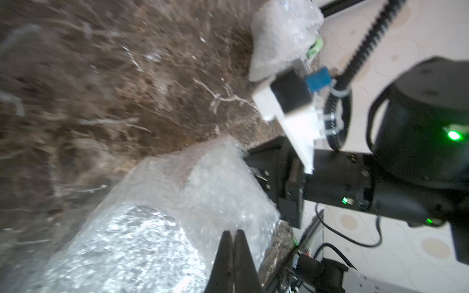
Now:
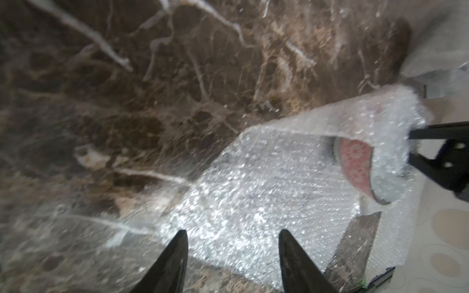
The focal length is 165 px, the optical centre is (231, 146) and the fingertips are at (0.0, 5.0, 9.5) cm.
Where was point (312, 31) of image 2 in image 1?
[114, 93]
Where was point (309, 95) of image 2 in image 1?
[145, 150]
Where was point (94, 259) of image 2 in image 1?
out of view
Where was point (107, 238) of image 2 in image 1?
out of view
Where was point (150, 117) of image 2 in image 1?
out of view
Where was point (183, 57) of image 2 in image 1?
out of view
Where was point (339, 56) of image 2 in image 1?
[169, 97]
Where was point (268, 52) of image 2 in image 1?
[51, 145]
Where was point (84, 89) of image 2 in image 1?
out of view
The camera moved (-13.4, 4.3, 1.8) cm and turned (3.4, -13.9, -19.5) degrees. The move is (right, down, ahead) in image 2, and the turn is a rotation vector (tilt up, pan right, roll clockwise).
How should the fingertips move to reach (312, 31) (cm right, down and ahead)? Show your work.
Same point in image 1: (114, 93)
Lens distortion: small
With the camera's turn undone = (114, 93) rotated by (-3.4, 13.9, 19.5) degrees = (186, 84)
Parallax in x = 186 − 312 = -126 px
Pixels from centre = 186 − 231 = -45 px
Depth = (focal length × move right − pixels from centre × move ahead) / parallax = (165 × (-13.4) − (-45) × 1.8) / (-126) = (-2211 − (-81)) / (-126) = -2130 / (-126) = 16.9 cm
Right of the camera ≈ 8.3 cm
Down from the camera ≈ -11.1 cm
From the fingertips = (right, down, depth) − fingertips = (8.3, -11.1, 16.9) − (0.0, 5.0, 9.5) = (8.3, -16.1, 7.4) cm
If I closed now, would that point be between the fingertips? no
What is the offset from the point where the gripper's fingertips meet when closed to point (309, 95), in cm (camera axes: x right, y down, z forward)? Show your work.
Same point in image 1: (145, 150)
Lens distortion: small
With the camera's turn undone = (145, 150) rotated by (-3.4, 13.9, 19.5) degrees = (192, 139)
Parallax in x = 192 − 309 = -117 px
Pixels from centre = 192 − 231 = -39 px
Depth = (focal length × move right − pixels from centre × move ahead) / parallax = (165 × (-13.4) − (-39) × 1.8) / (-117) = (-2211 − (-70.2)) / (-117) = -2140.8 / (-117) = 18.3 cm
Right of the camera ≈ 8.6 cm
Down from the camera ≈ -5.3 cm
From the fingertips = (right, down, depth) − fingertips = (8.6, -5.3, 18.3) − (0.0, 5.0, 9.5) = (8.6, -10.3, 8.8) cm
If I closed now, would that point be between the fingertips? no
